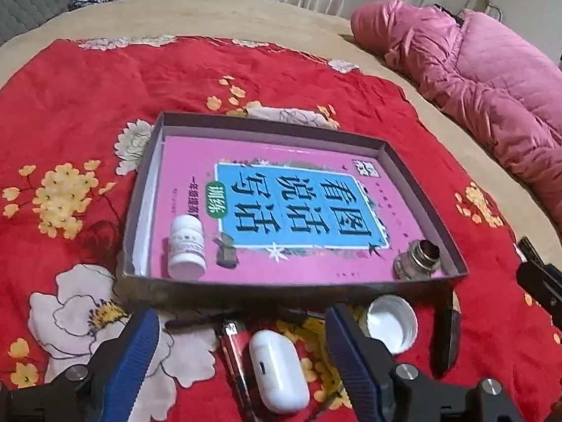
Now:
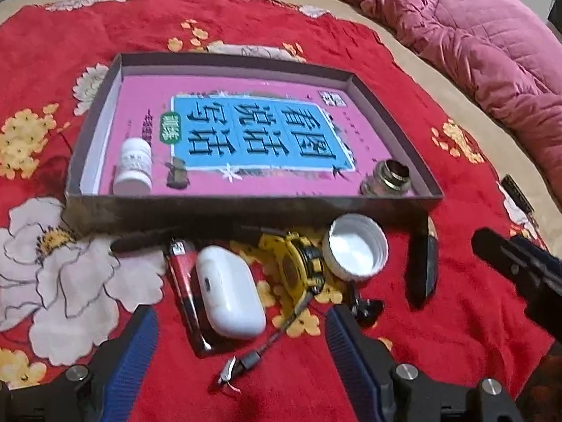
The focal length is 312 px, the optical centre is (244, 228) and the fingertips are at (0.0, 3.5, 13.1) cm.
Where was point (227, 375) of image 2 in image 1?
out of view
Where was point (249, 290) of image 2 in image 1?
[295, 368]
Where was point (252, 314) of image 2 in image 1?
[299, 391]
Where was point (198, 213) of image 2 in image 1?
[250, 296]
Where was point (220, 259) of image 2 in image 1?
[272, 342]
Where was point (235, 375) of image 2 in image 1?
out of view
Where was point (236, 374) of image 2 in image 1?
out of view
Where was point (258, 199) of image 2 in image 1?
[305, 286]
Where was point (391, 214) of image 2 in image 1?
[420, 292]
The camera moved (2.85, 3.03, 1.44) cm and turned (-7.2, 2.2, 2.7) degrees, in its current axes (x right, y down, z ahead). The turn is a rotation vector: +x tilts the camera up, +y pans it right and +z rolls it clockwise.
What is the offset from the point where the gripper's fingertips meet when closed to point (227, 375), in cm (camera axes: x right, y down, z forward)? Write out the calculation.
Same point in image 1: out of view, so can't triangulate
Depth by eye ≈ 14.7 cm
Right of the camera ≈ -0.9 cm
Down from the camera ≈ 7.5 cm
From the fingertips = (right, down, depth) − fingertips = (-0.9, 7.5, 14.7) − (0.0, 3.5, 13.1) = (-0.9, 4.0, 1.6) cm
Between the fingers? no
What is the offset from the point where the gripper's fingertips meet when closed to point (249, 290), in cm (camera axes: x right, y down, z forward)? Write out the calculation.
Same point in image 1: (295, 368)
Lens distortion: too large to triangulate
Depth by eye ≈ 18.6 cm
Right of the camera = (x − centre x) × depth / focal length = (249 − 244) × 18.6 / 312 = 0.3 cm
Down from the camera = (y − centre y) × depth / focal length = (290 − 228) × 18.6 / 312 = 3.7 cm
From the fingertips = (right, down, depth) − fingertips = (0.3, 3.7, 18.6) − (0.0, 3.5, 13.1) = (0.3, 0.2, 5.5) cm
Between the fingers? no
